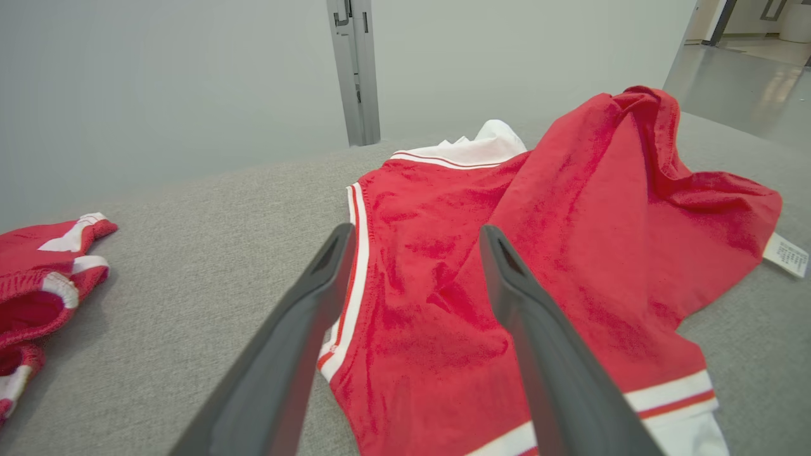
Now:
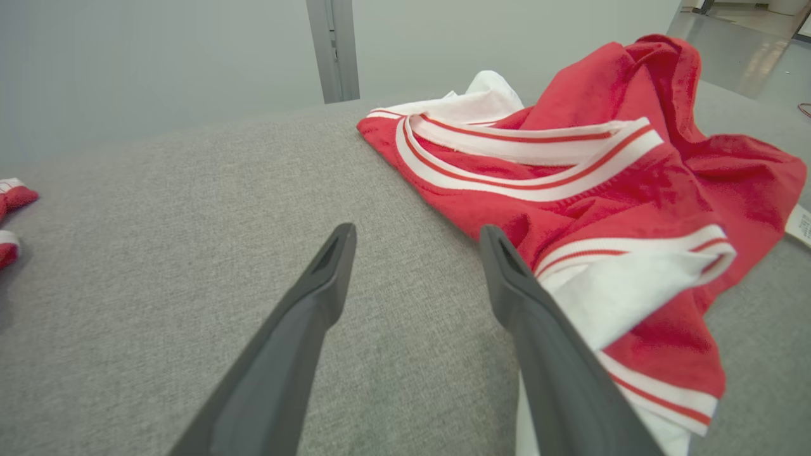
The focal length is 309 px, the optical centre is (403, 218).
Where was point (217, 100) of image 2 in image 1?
[254, 142]
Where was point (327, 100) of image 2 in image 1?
[351, 143]
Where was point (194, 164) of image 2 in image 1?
[246, 202]
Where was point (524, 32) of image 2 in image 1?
[531, 76]
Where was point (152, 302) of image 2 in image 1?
[221, 313]
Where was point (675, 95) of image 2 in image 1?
[657, 139]
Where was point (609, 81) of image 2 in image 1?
[598, 127]
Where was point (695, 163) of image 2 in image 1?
[680, 197]
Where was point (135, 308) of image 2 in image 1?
[207, 318]
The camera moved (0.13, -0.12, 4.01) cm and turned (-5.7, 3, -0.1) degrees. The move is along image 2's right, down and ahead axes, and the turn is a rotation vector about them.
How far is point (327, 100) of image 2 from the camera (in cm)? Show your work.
Match in image 1: (351, 143)
Lens distortion: small
Without the rotation = (351, 143) rotated by (5.7, -3, 0.1) degrees = (333, 108)
Parallax in y = 108 - 100 = 8 px, too small to triangulate
Estimated depth ≈ 62.5 cm
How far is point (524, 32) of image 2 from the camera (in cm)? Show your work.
Match in image 1: (531, 76)
Lens distortion: small
Without the rotation = (531, 76) rotated by (5.7, -3, 0.1) degrees = (519, 41)
Parallax in y = 41 - 32 = 9 px, too small to triangulate
Estimated depth ≈ 69.0 cm
